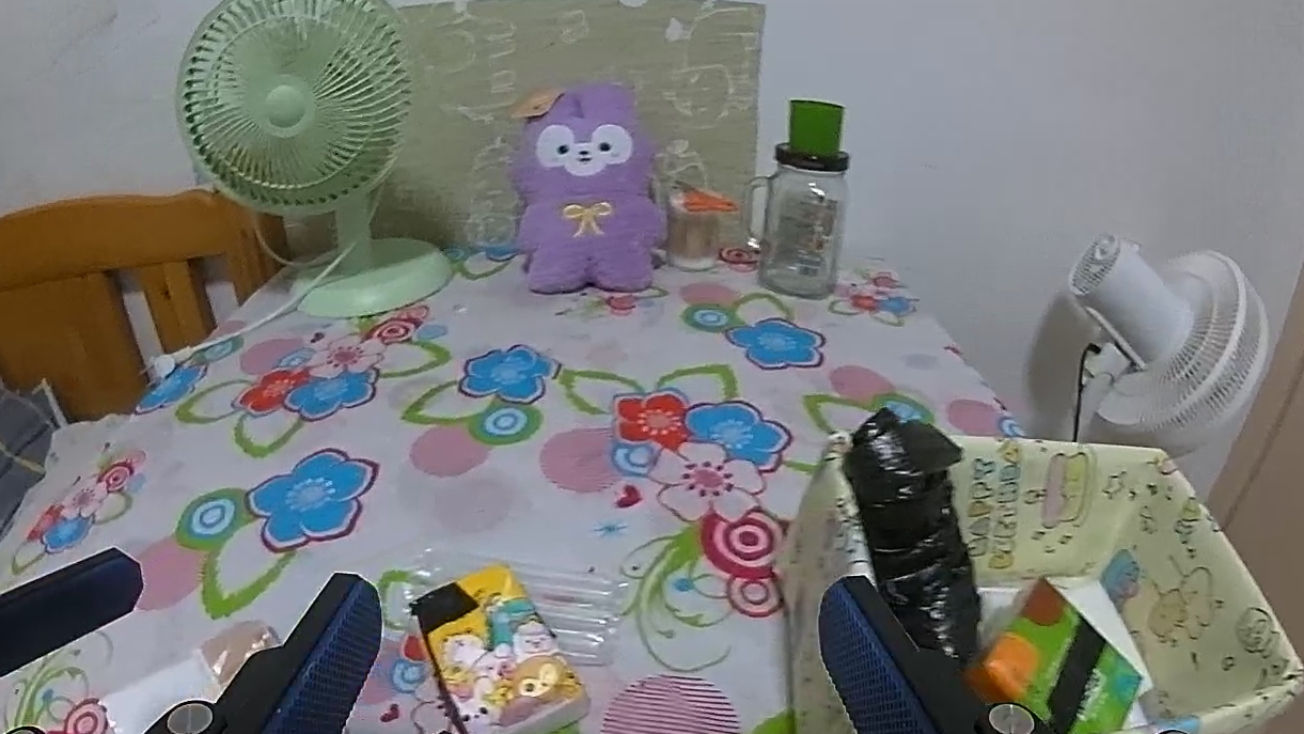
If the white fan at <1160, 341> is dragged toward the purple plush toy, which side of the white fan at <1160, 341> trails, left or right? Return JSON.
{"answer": "right"}
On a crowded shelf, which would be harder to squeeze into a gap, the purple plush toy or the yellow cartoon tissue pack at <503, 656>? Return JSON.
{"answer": "the purple plush toy"}
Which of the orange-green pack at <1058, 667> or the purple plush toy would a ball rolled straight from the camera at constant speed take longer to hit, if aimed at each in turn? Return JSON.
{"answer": "the purple plush toy"}
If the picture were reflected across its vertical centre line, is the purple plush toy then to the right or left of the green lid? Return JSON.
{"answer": "right"}
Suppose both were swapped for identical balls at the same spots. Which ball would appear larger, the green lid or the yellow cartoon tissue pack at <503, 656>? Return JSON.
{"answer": "the yellow cartoon tissue pack"}
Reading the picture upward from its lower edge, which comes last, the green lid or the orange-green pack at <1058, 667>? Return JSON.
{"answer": "the green lid"}
